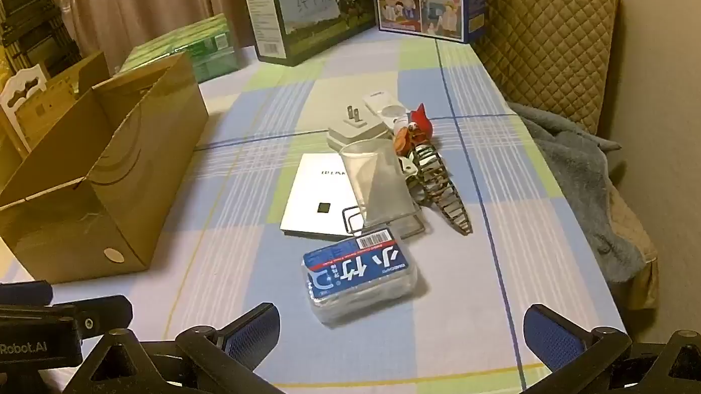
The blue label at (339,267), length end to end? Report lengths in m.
Approx. 0.076m
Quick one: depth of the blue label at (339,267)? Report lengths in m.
Approx. 0.285m
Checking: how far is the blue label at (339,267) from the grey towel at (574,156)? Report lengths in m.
Approx. 0.663m
